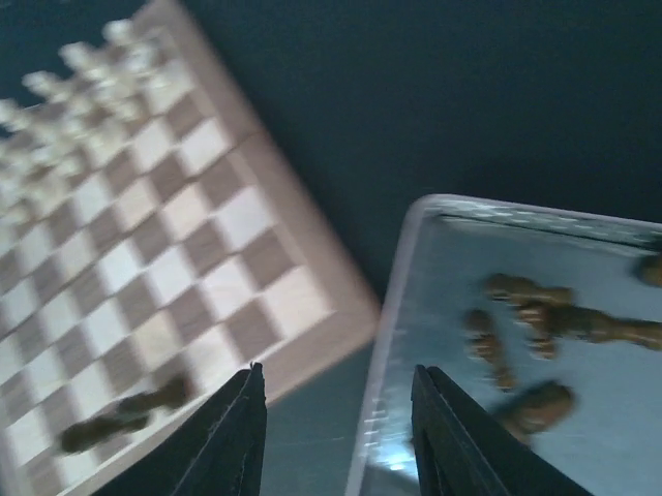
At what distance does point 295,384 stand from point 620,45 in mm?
254

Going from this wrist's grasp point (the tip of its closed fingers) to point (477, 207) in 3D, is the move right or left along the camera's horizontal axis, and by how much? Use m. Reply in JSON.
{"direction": "right", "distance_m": 0.068}

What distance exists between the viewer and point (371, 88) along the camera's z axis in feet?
0.842

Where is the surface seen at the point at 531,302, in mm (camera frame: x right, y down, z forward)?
(100, 26, 197)

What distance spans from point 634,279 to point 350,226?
149 mm

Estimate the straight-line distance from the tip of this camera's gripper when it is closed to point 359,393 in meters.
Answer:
0.149

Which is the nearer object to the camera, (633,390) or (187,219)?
(633,390)

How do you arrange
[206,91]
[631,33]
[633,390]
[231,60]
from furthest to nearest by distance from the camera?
[231,60]
[206,91]
[631,33]
[633,390]

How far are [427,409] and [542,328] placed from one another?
141 millimetres

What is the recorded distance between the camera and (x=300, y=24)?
0.280m

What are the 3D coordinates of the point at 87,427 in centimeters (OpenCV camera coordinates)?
(-12.5, 9.3, 21.0)

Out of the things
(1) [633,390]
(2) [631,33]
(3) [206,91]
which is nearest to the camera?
(1) [633,390]

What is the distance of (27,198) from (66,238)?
0.056 metres

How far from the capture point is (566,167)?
0.707ft

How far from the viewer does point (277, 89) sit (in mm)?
278

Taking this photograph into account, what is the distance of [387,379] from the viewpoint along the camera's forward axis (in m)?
0.213

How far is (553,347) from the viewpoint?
0.647ft

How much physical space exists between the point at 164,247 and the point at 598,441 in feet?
0.861

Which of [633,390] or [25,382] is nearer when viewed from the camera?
[633,390]

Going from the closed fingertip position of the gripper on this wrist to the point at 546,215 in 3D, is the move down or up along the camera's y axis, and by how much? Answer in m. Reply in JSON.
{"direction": "up", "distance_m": 0.048}

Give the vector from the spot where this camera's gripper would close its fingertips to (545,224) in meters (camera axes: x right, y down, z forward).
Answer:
(0.101, -0.045, 0.096)

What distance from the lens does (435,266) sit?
0.745 ft

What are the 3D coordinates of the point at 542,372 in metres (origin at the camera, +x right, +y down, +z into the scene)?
(0.110, 0.063, 0.204)

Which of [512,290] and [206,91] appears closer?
[512,290]

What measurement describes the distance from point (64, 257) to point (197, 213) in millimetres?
114

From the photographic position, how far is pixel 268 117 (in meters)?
0.278

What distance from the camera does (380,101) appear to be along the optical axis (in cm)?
25.4
